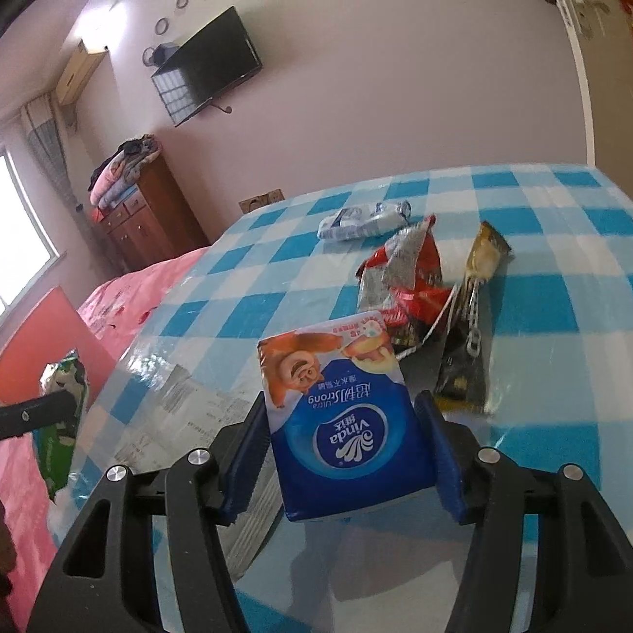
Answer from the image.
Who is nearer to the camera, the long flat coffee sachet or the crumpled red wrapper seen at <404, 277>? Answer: The long flat coffee sachet.
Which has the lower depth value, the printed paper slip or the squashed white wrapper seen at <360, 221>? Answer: The printed paper slip.
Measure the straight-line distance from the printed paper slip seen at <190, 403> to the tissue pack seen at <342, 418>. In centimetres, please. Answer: 12.6 cm.
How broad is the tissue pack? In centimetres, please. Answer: 4.9 cm.
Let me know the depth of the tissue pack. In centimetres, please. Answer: 9.5 cm.
